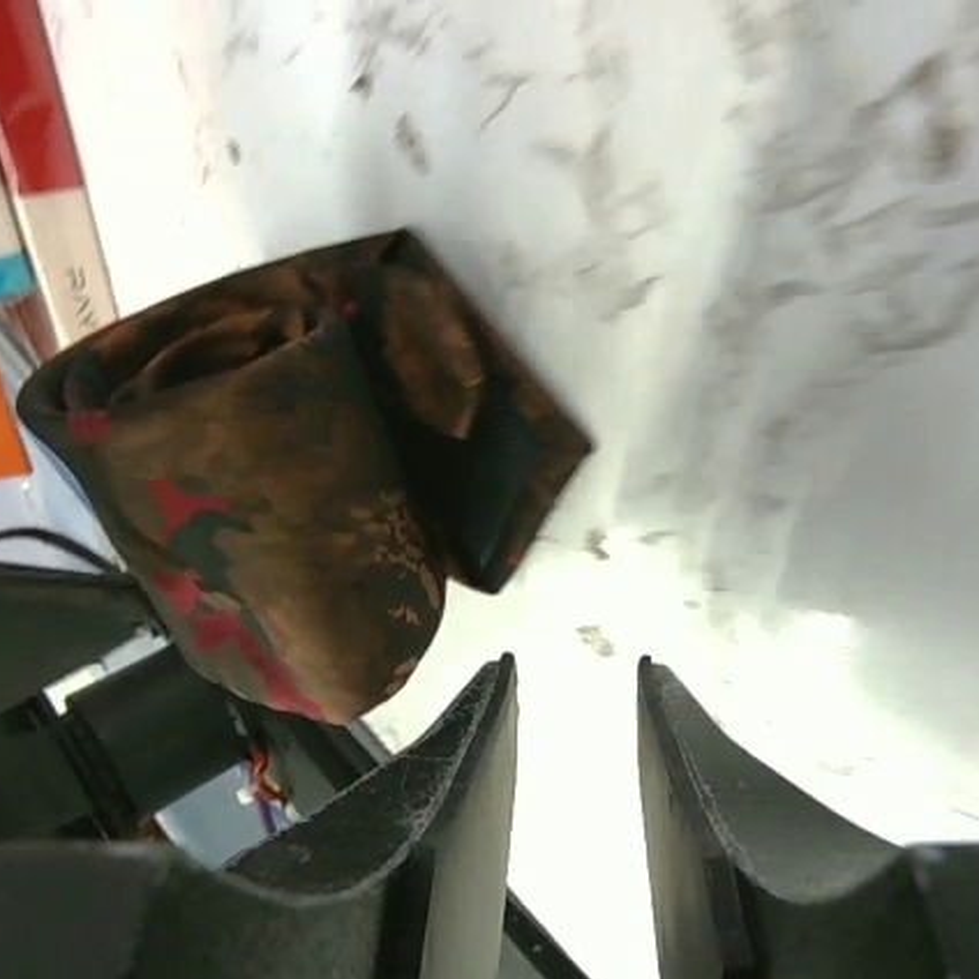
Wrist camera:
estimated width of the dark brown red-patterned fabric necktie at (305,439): 8.1 centimeters
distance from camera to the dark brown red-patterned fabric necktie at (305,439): 15.1 centimeters
